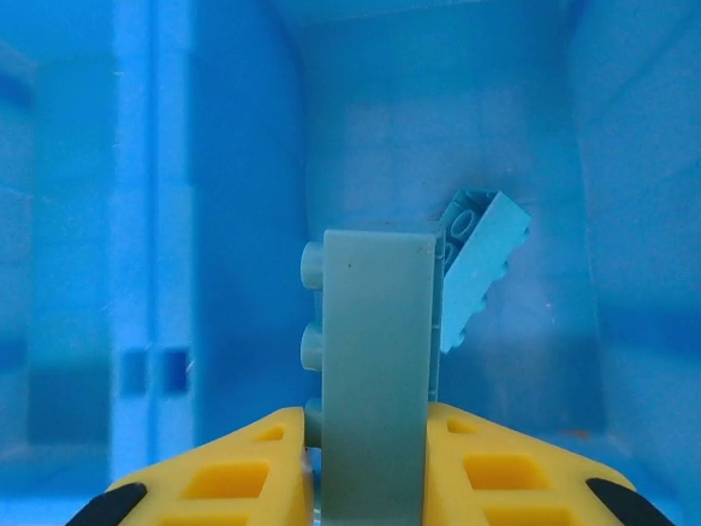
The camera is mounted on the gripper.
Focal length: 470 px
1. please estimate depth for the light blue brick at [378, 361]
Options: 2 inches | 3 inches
3 inches
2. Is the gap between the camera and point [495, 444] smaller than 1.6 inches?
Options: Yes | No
No
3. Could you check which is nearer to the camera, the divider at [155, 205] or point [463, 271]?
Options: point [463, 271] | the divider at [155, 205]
the divider at [155, 205]
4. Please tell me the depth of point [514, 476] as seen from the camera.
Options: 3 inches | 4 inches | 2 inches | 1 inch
3 inches
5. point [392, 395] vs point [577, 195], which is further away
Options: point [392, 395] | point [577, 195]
point [577, 195]
